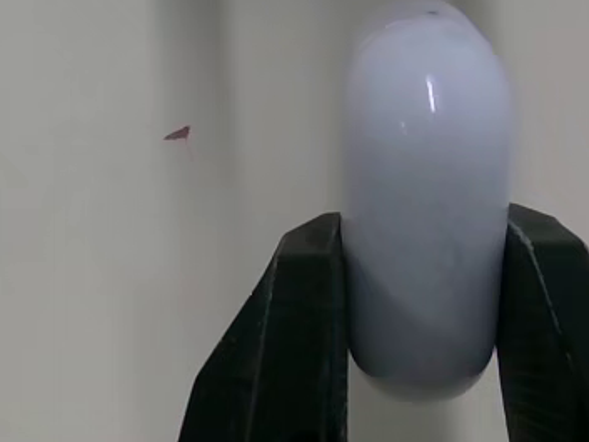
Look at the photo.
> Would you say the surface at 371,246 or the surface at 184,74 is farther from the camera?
The surface at 184,74.
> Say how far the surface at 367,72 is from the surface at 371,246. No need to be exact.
~2cm.
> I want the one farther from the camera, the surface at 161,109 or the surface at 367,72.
The surface at 161,109.
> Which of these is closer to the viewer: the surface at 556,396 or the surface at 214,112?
The surface at 556,396.
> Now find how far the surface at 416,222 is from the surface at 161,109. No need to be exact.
~12cm.
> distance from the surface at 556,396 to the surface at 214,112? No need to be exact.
~13cm.
